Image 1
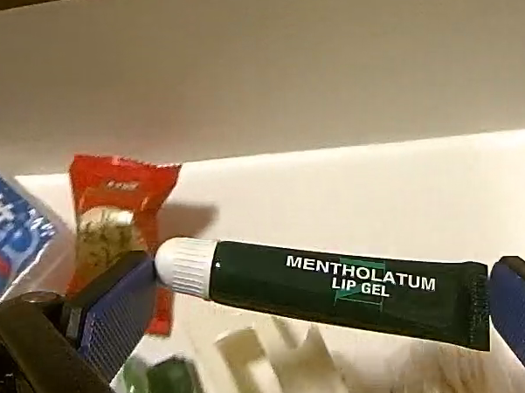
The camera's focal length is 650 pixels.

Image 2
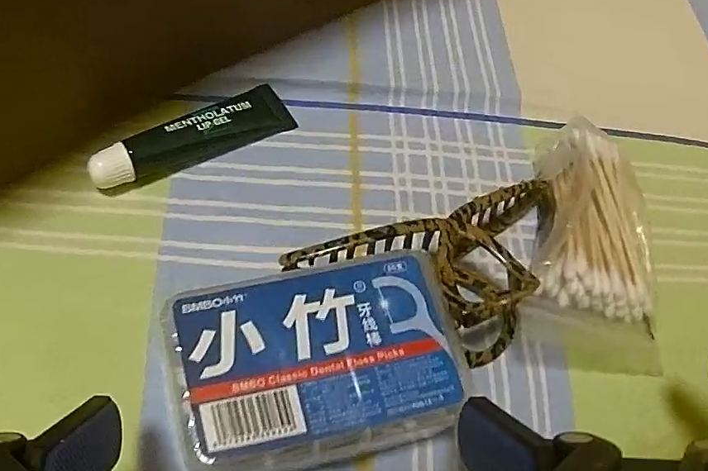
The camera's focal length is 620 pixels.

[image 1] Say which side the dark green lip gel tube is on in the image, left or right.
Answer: right
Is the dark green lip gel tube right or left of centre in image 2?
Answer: left
